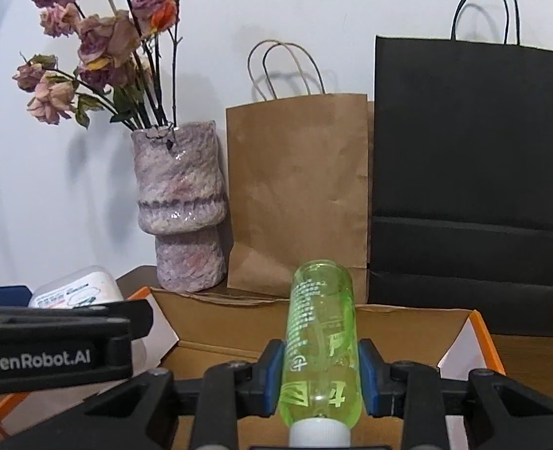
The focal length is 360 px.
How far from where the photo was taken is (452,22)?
376mm

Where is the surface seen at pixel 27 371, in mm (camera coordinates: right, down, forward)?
(-74, 39, 81)

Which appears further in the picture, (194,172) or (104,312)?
(194,172)

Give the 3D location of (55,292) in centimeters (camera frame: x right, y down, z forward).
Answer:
(-13.7, 3.7, 19.1)

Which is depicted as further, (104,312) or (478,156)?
(478,156)

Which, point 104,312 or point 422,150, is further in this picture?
point 422,150

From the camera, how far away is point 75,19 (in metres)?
0.448

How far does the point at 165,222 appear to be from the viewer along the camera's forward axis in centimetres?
48.4

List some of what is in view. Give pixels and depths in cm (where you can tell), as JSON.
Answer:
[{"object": "open cardboard box", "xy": [369, 330]}, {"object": "green plastic bottle", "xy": [322, 349], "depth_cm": 12.0}]

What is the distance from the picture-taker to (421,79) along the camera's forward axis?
0.341 metres

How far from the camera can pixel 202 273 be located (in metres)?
0.529

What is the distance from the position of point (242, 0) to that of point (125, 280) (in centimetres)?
49.6

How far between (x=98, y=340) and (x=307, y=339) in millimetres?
72

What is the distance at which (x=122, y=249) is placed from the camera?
28.37 inches

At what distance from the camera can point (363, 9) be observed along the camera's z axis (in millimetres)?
432

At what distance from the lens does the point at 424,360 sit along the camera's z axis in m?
0.305

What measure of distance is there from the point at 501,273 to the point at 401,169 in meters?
0.160

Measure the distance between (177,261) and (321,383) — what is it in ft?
1.440
